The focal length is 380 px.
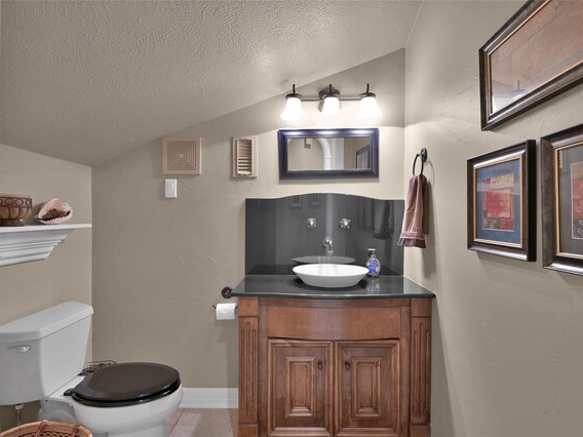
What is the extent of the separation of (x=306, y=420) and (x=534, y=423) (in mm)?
1130

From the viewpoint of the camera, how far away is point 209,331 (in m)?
2.52

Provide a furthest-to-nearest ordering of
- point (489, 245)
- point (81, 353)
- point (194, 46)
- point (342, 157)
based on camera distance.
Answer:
point (342, 157), point (81, 353), point (194, 46), point (489, 245)

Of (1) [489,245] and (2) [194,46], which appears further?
(2) [194,46]

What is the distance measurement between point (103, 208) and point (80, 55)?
1.27m

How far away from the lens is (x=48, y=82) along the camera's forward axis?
1.56 meters

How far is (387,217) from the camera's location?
2479 millimetres

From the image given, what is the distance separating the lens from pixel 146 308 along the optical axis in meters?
2.54

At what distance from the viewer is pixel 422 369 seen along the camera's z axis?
194 cm

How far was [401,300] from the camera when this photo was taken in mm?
1948

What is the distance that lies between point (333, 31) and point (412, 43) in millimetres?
586

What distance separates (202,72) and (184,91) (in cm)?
19

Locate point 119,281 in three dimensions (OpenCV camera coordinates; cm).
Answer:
(-113, 41, 255)

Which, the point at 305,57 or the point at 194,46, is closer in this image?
the point at 194,46

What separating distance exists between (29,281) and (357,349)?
1.68 meters

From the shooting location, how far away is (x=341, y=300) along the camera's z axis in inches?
76.2

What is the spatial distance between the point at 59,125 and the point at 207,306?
1339mm

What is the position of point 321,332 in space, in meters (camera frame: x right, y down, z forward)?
(0.15, 0.58, 1.94)

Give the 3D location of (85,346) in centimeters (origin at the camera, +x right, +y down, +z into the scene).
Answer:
(-110, 68, 208)

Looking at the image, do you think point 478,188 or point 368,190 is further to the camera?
point 368,190

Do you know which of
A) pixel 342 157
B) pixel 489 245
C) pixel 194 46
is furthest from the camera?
pixel 342 157

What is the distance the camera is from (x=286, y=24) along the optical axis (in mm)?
1818

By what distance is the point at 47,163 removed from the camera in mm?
2092
